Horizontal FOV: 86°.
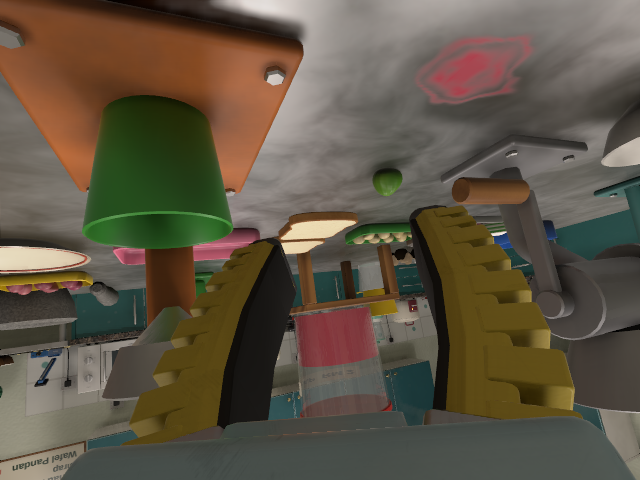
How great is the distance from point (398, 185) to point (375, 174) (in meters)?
0.027

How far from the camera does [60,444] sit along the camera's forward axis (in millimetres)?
2217

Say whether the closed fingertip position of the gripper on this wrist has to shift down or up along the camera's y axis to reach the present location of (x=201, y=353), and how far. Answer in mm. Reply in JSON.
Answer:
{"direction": "down", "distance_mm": 21}

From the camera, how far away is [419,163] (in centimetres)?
36.8

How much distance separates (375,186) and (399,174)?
27 mm

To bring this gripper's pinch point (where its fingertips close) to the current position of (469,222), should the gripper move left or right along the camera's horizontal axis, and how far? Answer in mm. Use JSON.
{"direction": "right", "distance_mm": 37}

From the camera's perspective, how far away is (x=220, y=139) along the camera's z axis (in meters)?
0.243

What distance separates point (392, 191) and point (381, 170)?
0.025 m

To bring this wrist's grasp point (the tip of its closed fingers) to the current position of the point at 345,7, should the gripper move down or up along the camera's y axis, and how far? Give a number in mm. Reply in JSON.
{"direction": "up", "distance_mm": 120}

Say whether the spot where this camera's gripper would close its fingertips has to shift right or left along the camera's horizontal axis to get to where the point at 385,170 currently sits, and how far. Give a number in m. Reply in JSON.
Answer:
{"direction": "right", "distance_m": 0.056}

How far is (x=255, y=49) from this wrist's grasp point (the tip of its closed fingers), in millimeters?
114

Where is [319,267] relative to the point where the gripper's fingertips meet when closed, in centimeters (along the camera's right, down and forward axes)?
(-1.3, 8.0, 96.3)

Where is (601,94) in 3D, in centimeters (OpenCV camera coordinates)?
(22.9, -11.8, 27.9)

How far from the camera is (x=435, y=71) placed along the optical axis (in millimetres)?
221

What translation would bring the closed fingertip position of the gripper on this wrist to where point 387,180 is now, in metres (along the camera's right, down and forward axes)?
(0.058, -0.069, 0.213)

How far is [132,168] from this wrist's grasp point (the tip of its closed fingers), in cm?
11.9

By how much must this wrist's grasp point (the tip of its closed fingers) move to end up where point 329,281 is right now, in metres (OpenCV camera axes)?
(0.060, 0.304, 2.441)

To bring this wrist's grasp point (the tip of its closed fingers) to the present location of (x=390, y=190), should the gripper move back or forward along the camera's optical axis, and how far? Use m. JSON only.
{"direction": "forward", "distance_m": 0.217}

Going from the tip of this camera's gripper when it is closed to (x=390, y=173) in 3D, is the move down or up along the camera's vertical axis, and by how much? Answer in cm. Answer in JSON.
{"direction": "up", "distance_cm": 7.7}

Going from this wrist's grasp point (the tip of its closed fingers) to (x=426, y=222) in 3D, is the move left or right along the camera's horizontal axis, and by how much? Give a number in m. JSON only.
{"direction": "right", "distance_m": 0.025}
